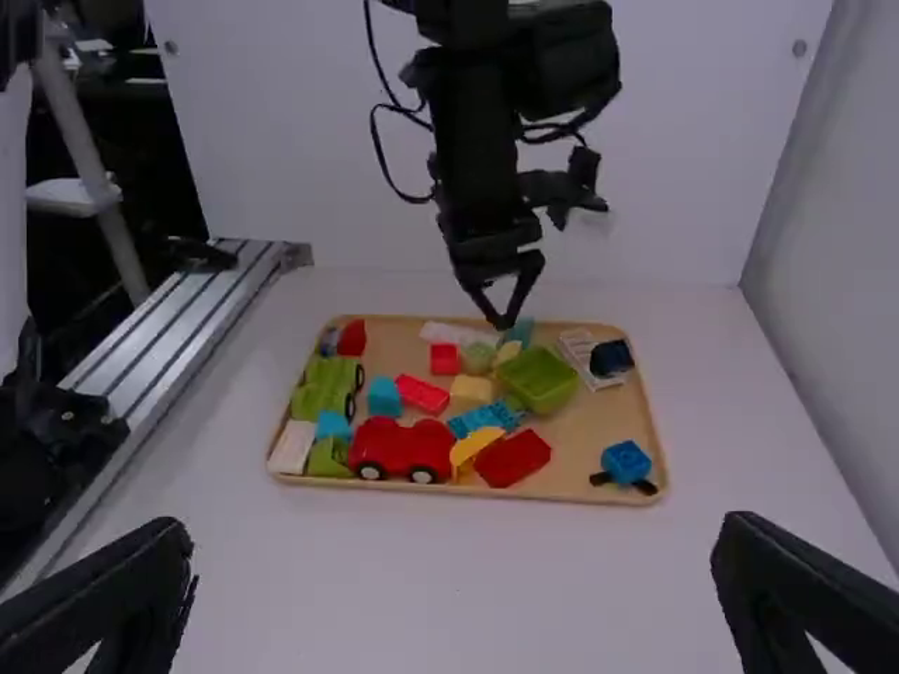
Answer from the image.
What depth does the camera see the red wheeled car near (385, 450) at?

50.2 cm

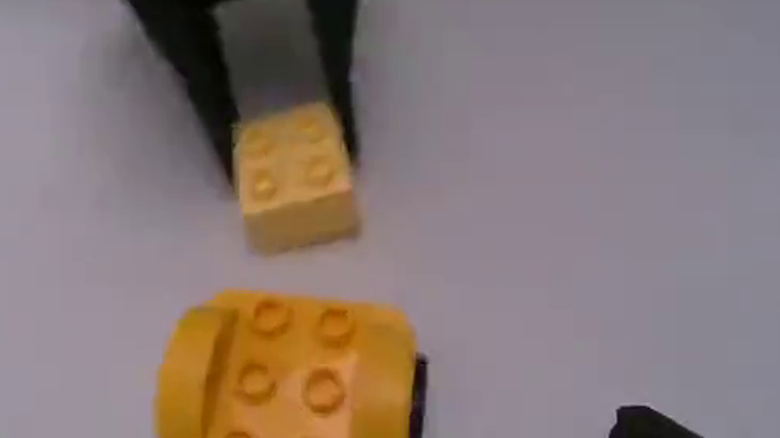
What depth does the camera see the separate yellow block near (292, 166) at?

18.3 cm

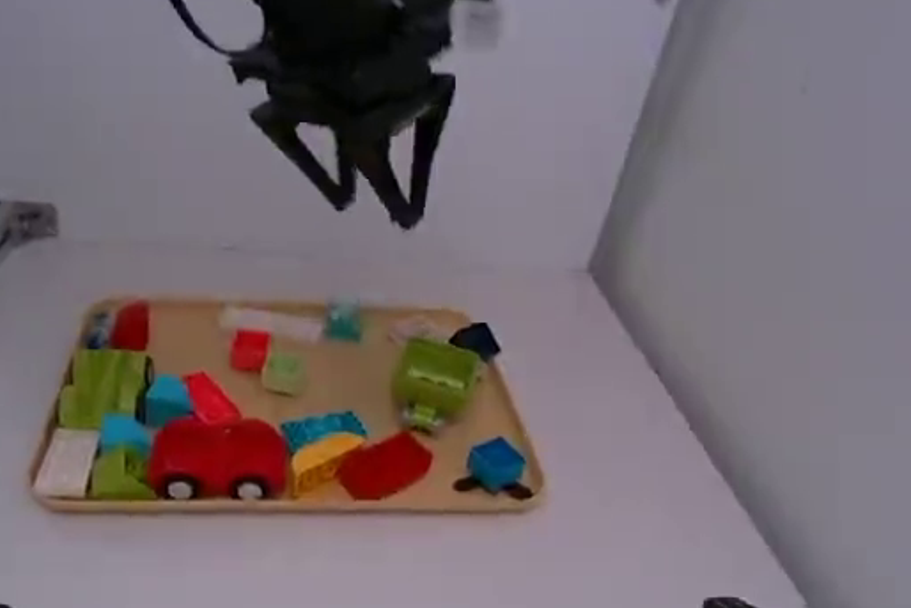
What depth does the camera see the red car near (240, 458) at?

48.6 cm

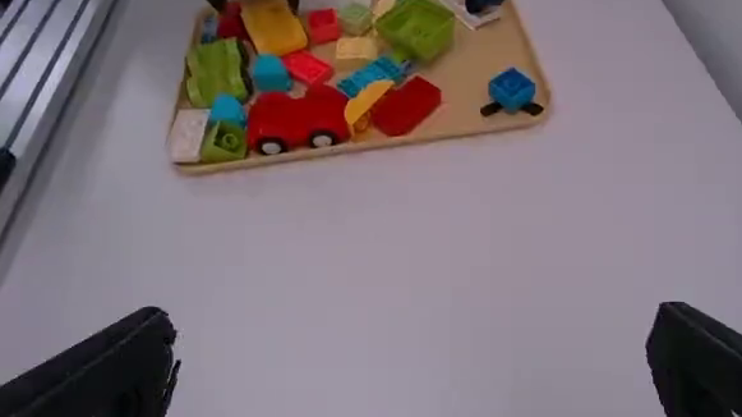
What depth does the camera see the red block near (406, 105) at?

47.6 cm

